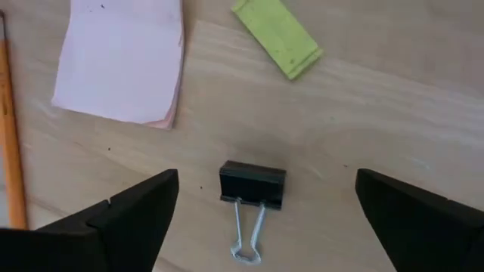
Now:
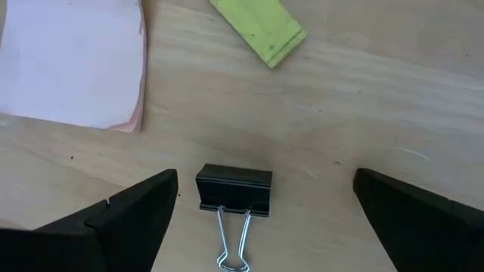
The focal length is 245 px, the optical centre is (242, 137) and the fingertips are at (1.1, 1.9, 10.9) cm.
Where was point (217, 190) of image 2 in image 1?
[237, 183]
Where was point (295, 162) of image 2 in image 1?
[307, 163]
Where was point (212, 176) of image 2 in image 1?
[233, 171]
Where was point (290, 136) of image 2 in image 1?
[304, 140]
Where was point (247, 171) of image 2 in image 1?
[264, 168]
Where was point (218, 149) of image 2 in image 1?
[240, 148]
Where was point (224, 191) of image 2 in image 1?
[243, 184]
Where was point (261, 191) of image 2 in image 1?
[276, 186]
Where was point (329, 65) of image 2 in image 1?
[342, 79]
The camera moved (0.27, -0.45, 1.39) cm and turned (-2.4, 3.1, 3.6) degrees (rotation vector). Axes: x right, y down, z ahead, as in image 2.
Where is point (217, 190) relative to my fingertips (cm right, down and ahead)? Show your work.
In image 1: (237, 183)
Lens distortion: small
Without the rotation = (237, 183) rotated by (2.4, -3.1, -3.6) degrees = (226, 173)
Shift in y = 173 − 190 = -17 px
Pixels from centre = 173 − 137 = 36 px
Depth = (focal length × move down − pixels from centre × move ahead) / shift = (245 × (-0.45) − 36 × 1.39) / (-17) = (-110.25 − 50.04) / (-17) = -160.29 / (-17) = 9.4 cm
Right of the camera = (x − centre x) × depth / focal length = (217 − 242) × 9.4 / 245 = -1.0 cm
Down from the camera = (y − centre y) × depth / focal length = (190 − 137) × 9.4 / 245 = 2.0 cm
Offset = (right, down, depth) − fingertips = (-1.0, 2.0, 9.4) − (1.1, 1.9, 10.9) = (-2.1, 0.1, -1.5) cm
Between the fingers? maybe
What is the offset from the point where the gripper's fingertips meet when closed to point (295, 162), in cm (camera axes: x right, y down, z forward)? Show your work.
In image 1: (307, 163)
Lens distortion: small
Without the rotation = (307, 163) rotated by (2.4, -3.1, -3.6) degrees = (294, 149)
Shift in y = 149 − 162 = -13 px
Pixels from centre = 149 − 137 = 12 px
Depth = (focal length × move down − pixels from centre × move ahead) / shift = (245 × (-0.45) − 12 × 1.39) / (-13) = (-110.25 − 16.68) / (-13) = -126.93 / (-13) = 9.8 cm
Right of the camera = (x − centre x) × depth / focal length = (295 − 242) × 9.8 / 245 = 2.1 cm
Down from the camera = (y − centre y) × depth / focal length = (162 − 137) × 9.8 / 245 = 1.0 cm
Offset = (right, down, depth) − fingertips = (2.1, 1.0, 9.8) − (1.1, 1.9, 10.9) = (1.0, -0.9, -1.1) cm
Between the fingers? maybe
